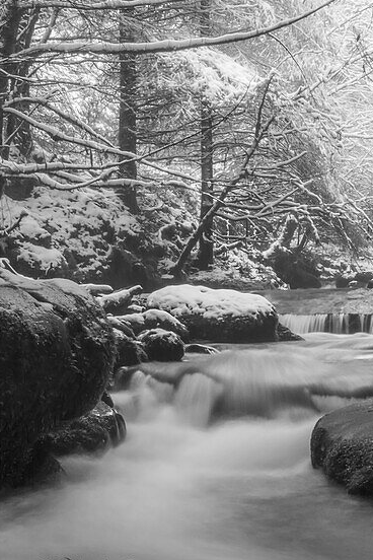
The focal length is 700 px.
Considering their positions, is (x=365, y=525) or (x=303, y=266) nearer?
(x=365, y=525)

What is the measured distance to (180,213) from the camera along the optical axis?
16.8 meters

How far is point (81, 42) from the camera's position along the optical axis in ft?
22.8

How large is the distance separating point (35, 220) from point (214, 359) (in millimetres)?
6054

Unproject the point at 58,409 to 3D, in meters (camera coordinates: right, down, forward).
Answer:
(-0.93, 0.94, 5.08)

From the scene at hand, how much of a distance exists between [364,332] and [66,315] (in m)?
9.02

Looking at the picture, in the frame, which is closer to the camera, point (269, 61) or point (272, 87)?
point (272, 87)

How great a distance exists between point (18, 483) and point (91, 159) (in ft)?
16.4

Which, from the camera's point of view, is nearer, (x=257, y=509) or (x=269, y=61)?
(x=257, y=509)

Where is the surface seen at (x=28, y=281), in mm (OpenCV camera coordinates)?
(-1224, 18, 5514)

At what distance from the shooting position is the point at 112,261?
14252mm

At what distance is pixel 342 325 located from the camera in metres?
13.5

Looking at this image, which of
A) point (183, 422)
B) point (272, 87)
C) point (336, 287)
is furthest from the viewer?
point (336, 287)

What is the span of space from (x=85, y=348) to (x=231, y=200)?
2.03 m

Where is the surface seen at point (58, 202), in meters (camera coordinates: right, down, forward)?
(-2.65, -1.59, 14.73)

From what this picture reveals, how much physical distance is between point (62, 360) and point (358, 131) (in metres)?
13.3

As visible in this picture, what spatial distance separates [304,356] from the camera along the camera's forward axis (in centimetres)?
965

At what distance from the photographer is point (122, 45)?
248 inches

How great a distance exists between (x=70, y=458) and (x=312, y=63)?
9289mm

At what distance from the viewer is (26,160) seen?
13105 millimetres

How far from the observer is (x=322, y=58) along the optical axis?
1306 centimetres

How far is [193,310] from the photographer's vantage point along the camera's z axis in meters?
11.2

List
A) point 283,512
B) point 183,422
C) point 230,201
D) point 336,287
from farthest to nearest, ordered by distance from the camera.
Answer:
point 336,287
point 183,422
point 230,201
point 283,512
